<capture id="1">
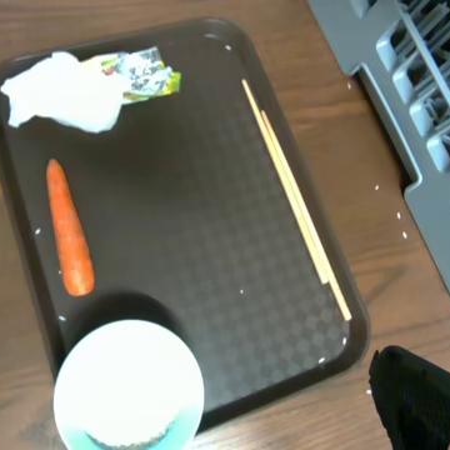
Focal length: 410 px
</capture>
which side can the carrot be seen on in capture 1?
Left.

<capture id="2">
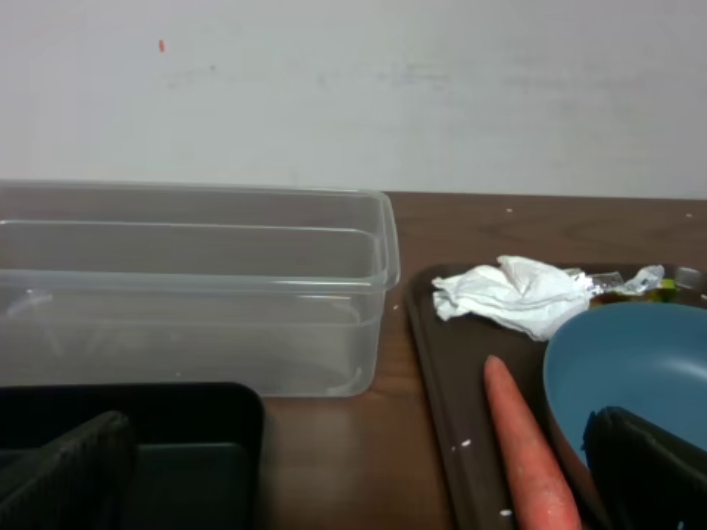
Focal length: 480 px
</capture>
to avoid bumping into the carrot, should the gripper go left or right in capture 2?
Left.

